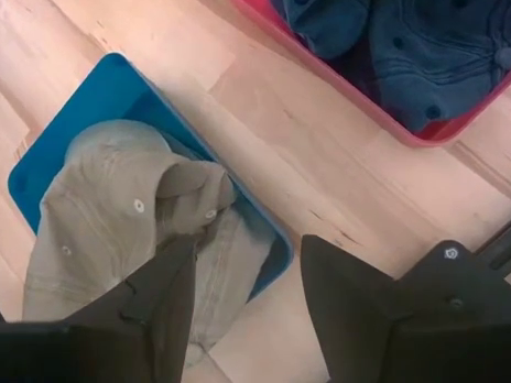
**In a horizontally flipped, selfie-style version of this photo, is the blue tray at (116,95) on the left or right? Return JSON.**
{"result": "right"}

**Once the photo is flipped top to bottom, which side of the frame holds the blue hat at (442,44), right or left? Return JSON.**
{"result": "right"}

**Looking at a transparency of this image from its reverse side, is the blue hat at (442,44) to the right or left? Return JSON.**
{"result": "left"}

